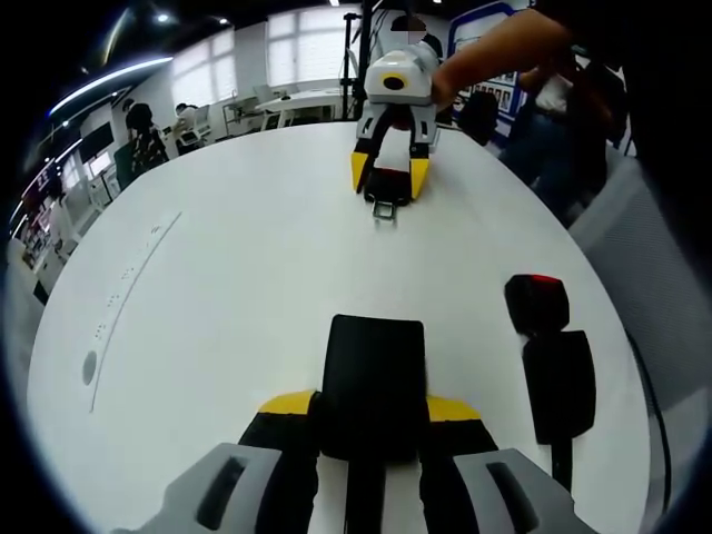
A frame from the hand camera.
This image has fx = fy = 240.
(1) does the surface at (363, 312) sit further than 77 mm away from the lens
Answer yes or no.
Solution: Yes
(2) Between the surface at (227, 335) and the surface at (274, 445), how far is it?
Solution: I'd say 114 mm.
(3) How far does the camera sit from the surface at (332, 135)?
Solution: About 452 mm.
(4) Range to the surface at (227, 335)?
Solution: Estimated at 147 mm.
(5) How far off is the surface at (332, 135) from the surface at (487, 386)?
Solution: Best guess: 543 mm.
